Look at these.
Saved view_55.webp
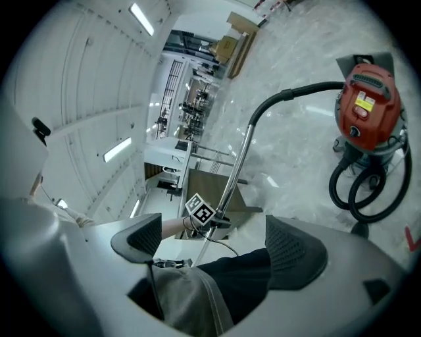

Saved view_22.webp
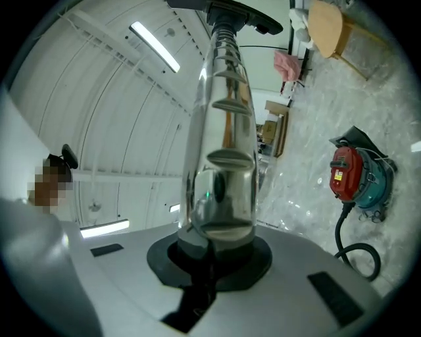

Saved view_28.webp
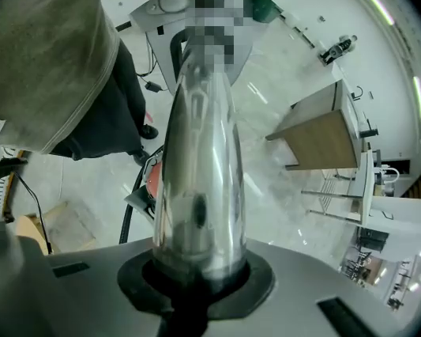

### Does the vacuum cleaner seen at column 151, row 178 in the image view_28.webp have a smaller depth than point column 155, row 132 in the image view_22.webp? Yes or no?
yes

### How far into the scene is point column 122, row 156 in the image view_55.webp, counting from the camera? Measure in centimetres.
265.2 centimetres

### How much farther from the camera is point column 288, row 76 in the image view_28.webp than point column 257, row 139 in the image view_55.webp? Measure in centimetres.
20.5 centimetres

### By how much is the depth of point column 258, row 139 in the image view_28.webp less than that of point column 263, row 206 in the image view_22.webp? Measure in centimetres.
229.9 centimetres

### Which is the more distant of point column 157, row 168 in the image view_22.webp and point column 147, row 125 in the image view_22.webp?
point column 157, row 168 in the image view_22.webp

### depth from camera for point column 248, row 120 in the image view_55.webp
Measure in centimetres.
147.0 centimetres

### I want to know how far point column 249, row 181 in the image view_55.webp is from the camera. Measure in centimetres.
118.5 centimetres

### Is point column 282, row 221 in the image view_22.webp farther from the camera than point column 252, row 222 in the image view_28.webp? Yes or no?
yes

